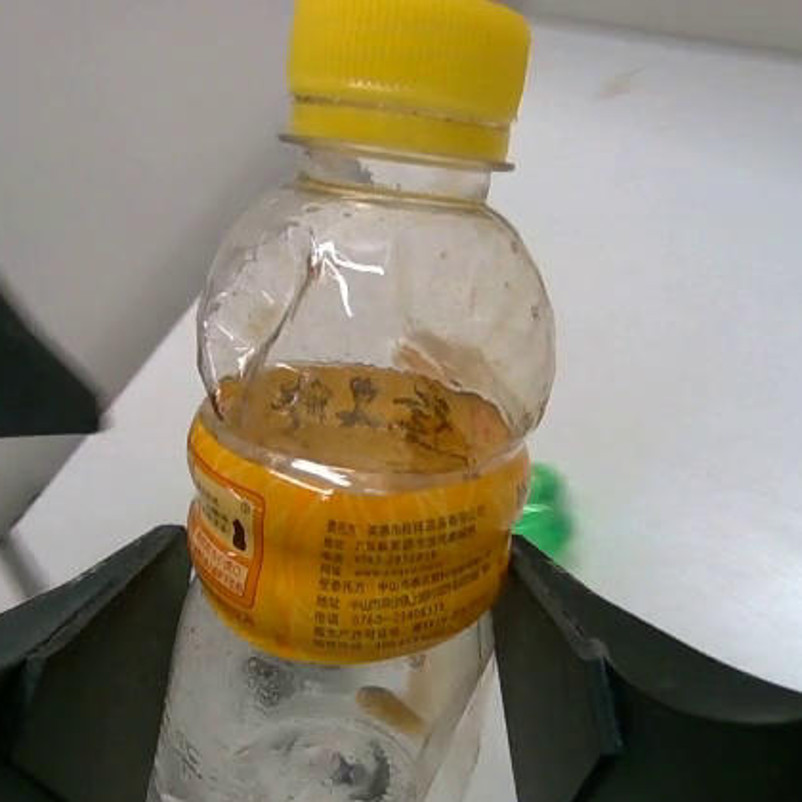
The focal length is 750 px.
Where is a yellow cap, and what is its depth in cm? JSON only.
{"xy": [390, 75], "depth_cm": 9.7}
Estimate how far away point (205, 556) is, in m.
0.123
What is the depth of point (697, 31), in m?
0.589
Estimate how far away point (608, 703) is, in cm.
7.8
